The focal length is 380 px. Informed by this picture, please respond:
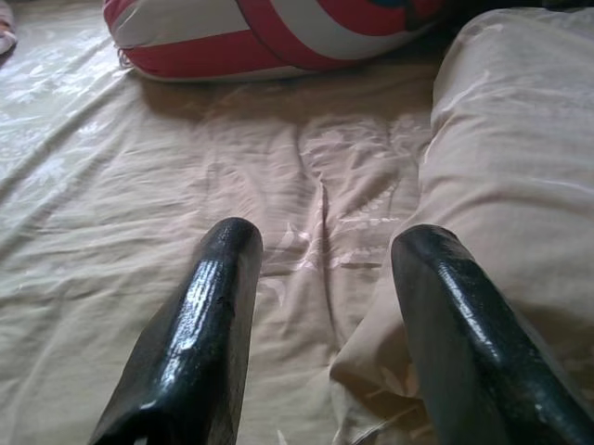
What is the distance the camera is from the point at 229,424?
64 mm

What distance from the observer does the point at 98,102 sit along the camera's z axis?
675mm

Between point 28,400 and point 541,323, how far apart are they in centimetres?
39.4

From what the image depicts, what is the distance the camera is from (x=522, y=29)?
0.504m

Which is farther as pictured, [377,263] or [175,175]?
[175,175]

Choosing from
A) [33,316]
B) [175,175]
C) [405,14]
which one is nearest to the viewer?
[33,316]

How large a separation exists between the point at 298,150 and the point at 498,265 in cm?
35.2

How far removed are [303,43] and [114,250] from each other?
43.0cm

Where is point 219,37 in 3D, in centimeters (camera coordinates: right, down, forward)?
(-12.7, -29.9, 59.5)

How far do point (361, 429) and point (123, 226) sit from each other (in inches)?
13.58

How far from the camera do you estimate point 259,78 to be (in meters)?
0.666

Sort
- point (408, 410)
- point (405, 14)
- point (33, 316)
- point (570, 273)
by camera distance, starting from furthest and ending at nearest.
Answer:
point (405, 14) > point (33, 316) > point (408, 410) > point (570, 273)

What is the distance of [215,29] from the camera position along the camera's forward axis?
0.588 metres

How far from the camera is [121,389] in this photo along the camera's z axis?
0.058 metres

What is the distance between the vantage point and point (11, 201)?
492 mm

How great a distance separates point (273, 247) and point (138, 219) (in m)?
0.179

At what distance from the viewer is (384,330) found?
0.867ft

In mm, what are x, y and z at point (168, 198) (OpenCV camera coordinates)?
(-168, -31, 480)

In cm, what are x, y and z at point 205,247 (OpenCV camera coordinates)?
(-2.0, 0.5, 8.2)

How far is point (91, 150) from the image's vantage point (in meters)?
0.570

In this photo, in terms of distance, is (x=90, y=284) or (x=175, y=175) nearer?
(x=90, y=284)

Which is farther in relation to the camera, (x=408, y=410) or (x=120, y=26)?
(x=120, y=26)

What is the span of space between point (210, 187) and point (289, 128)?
0.170 meters
